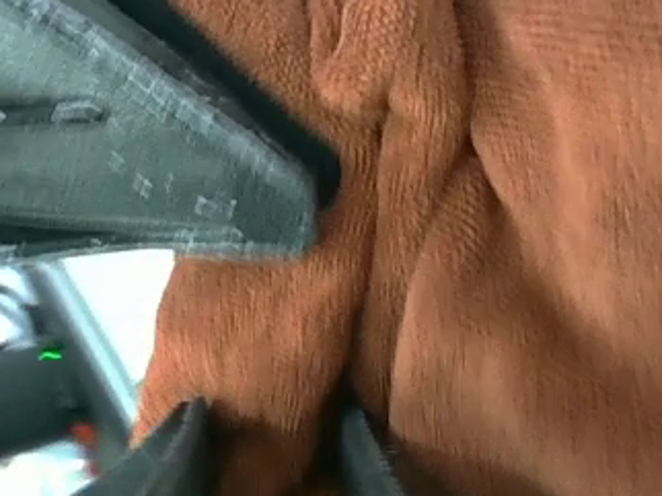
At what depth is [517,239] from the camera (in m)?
0.121

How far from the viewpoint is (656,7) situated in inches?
4.07

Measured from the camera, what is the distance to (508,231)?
12.2 cm

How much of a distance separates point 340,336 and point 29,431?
374mm

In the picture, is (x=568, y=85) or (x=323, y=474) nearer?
(x=568, y=85)

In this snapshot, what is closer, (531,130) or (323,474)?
(531,130)

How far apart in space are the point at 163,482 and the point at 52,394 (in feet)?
1.267

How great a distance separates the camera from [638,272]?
0.351ft

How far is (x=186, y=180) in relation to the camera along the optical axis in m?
0.118

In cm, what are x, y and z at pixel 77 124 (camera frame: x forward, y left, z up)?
(11.7, 3.7, 1.8)

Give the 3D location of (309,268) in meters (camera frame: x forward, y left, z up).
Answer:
(0.127, 0.004, -0.003)

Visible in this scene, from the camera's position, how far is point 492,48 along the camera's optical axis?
122 mm

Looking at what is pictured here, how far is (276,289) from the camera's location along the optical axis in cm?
12.9

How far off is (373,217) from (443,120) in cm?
1.8

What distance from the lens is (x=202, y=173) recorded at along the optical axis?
0.383 ft

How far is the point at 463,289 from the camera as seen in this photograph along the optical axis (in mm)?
121

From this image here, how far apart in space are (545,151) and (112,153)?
62 millimetres

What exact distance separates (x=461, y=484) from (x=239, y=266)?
0.048m

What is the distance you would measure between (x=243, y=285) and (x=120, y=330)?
0.260 m

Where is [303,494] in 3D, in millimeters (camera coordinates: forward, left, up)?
(140, 5, -44)

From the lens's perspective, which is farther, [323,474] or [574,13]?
[323,474]
